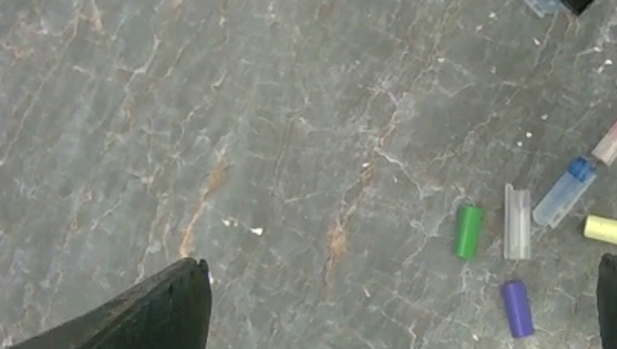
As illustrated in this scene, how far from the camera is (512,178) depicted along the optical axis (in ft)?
1.229

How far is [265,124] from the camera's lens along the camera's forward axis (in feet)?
1.481

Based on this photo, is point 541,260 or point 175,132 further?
point 175,132

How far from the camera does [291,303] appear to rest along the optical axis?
42.7 centimetres

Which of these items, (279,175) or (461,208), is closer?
(461,208)

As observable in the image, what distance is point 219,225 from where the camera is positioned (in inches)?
18.01

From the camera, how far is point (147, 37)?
503mm

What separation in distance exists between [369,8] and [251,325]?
21.9cm

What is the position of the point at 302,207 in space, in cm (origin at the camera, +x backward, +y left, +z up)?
(-43.2, 0.2, -2.1)

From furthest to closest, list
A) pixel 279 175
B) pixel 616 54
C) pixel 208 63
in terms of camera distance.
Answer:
pixel 208 63
pixel 279 175
pixel 616 54

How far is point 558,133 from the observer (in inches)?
14.40

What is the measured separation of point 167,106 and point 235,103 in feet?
0.179

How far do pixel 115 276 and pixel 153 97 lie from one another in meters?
0.129

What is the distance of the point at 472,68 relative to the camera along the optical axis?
1.290 feet

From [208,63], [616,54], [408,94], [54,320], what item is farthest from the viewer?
[54,320]

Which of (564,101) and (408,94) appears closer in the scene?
(564,101)

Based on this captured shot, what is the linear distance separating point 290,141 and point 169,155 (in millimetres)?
94

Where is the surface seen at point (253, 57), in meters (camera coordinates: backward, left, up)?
(-0.462, 0.035, 0.079)

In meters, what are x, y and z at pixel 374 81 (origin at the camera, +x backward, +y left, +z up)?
(-0.420, -0.043, 0.059)

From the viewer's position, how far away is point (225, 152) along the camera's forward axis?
1.516ft

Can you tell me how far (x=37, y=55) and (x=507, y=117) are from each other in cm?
36.8

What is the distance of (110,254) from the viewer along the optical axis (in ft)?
1.619

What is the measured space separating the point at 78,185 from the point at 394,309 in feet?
0.846
